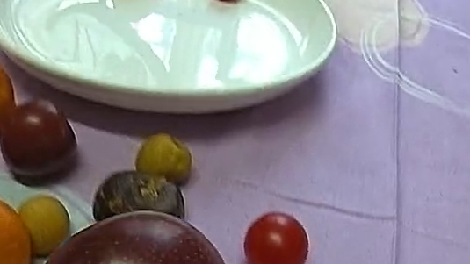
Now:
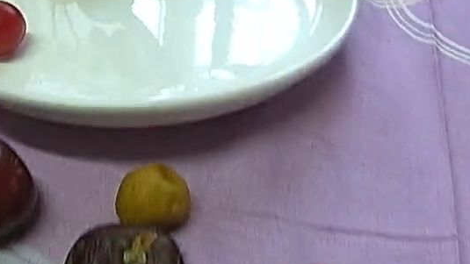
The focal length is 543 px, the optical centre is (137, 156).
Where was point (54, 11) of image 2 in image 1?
[94, 19]
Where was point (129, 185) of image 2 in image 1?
[147, 145]
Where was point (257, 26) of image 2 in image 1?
[255, 53]
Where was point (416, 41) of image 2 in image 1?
[382, 79]
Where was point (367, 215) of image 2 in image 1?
[326, 193]
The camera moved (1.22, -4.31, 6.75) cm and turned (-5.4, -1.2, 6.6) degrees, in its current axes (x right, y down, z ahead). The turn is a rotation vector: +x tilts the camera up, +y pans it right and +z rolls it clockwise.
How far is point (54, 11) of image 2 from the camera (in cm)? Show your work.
Same point in image 1: (94, 19)
Lens distortion: too large to triangulate
Depth ~ 31.4 cm
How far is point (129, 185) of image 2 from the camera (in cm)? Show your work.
Same point in image 1: (147, 145)
Lens distortion: small
With the camera's turn undone = (147, 145) rotated by (5.4, 1.2, -6.6) degrees = (154, 92)
Shift in y = 92 - 185 = -93 px
Pixels from centre = 92 - 156 = -64 px
Depth = (focal length * move down - pixels from centre * move ahead) / shift = (543 * (-4.31) - (-64) * 6.75) / (-93) = (-2340.33 - (-432)) / (-93) = -1908.33 / (-93) = 20.5 cm
